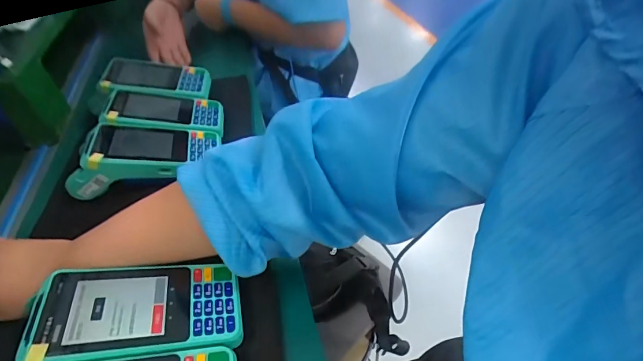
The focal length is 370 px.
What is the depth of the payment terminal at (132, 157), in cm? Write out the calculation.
Opposite edges: (66, 179), (221, 138)
Actual size ≈ 19.3 cm
Apparent size = sqrt((221 - 66)^2 + (179 - 138)^2) = 160 px
Distance = focal length * actual size / apparent size = 370 * 19.3 / 160 = 44.6 cm
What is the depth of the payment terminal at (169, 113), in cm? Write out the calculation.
Opposite edges: (105, 105), (224, 119)
Actual size ≈ 17.0 cm
Apparent size = sqrt((224 - 105)^2 + (119 - 105)^2) = 120 px
Distance = focal length * actual size / apparent size = 370 * 17.0 / 120 = 52.4 cm
